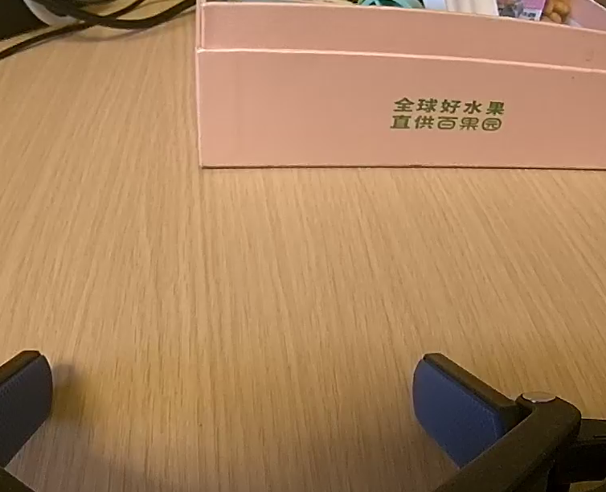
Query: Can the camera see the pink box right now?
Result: yes
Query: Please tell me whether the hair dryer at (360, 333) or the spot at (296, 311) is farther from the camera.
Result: I can't spot any hair dryer.
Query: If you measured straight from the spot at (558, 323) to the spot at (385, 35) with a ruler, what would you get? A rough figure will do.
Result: 11 cm
